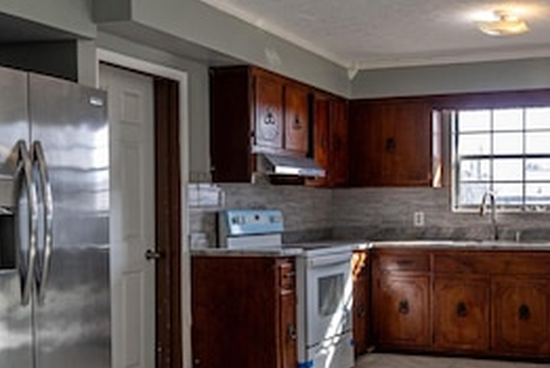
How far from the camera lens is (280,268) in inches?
194

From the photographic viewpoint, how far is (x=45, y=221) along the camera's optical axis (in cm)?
358

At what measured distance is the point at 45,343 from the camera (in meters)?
3.61

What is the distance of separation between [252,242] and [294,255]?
65 cm

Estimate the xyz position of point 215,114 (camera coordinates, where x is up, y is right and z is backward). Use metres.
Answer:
(0.44, -0.38, -5.34)

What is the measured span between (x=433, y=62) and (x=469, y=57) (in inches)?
11.8

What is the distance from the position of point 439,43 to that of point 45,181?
137 inches

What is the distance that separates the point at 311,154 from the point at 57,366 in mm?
2948

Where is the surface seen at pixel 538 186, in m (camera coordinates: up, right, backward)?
(-0.02, 2.16, -6.50)

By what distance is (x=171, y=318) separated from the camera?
5070mm

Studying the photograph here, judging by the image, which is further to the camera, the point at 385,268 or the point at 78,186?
the point at 385,268

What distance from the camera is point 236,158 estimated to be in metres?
5.23

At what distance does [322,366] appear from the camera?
17.3 ft

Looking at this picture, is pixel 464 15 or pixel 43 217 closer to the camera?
pixel 43 217

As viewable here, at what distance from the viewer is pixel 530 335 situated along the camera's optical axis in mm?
5875

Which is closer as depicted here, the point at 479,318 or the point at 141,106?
the point at 141,106

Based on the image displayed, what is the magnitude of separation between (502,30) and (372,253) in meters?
2.12

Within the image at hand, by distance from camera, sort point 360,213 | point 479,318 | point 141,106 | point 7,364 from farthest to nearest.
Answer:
point 360,213 → point 479,318 → point 141,106 → point 7,364

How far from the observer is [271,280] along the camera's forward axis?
4.86 metres

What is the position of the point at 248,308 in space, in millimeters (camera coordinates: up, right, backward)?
(-753, -152, -4912)

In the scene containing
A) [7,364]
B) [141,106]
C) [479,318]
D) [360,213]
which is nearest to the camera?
[7,364]

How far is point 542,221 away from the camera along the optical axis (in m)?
6.43

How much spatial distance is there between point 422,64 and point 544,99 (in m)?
1.04
